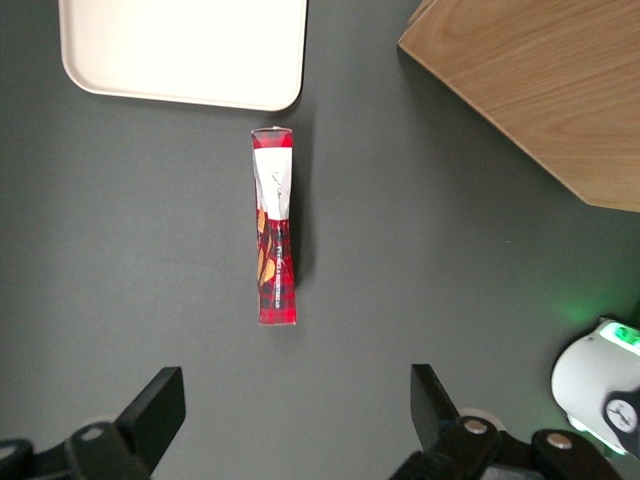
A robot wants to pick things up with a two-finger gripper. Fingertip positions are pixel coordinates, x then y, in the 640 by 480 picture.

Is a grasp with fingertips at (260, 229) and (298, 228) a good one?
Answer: Yes

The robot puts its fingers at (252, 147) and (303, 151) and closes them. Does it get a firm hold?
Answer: No

